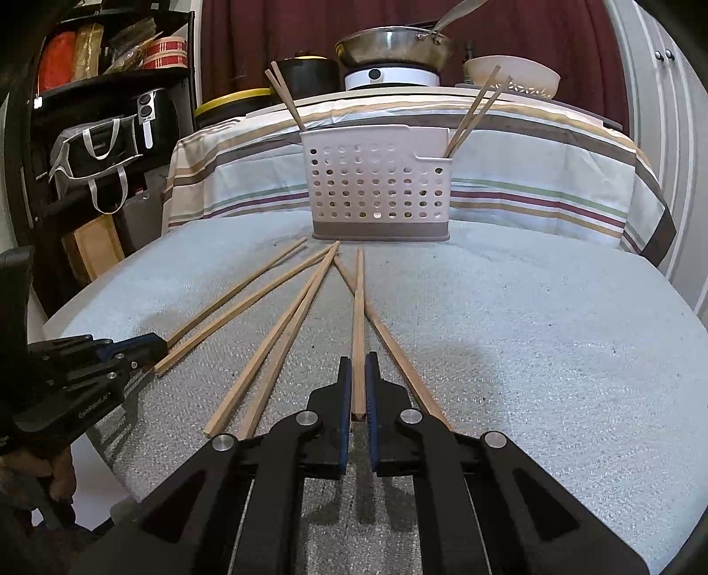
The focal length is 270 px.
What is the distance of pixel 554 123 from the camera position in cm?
30.7

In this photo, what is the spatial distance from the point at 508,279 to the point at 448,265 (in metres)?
0.065

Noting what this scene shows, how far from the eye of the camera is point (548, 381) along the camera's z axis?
136mm

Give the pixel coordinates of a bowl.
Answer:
(513, 73)

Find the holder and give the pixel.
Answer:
[376,186]

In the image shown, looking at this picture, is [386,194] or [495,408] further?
[386,194]

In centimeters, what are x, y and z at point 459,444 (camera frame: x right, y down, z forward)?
(3.0, 4.3, 6.7)

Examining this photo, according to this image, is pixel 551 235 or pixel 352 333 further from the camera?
pixel 551 235

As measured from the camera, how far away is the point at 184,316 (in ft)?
0.743

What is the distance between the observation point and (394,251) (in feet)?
1.001

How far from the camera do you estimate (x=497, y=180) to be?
1.357 feet

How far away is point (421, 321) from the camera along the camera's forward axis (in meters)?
0.199

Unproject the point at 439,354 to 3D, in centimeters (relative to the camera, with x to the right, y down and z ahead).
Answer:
(5.4, 3.8, 17.0)

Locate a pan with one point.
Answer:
(394, 47)

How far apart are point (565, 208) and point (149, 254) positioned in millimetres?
799

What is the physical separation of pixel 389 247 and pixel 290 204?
37.1cm

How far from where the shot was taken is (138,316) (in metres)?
0.230

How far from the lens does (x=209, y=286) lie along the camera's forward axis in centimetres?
27.0

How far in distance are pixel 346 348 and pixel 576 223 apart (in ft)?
1.639

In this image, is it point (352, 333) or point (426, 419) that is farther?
point (352, 333)
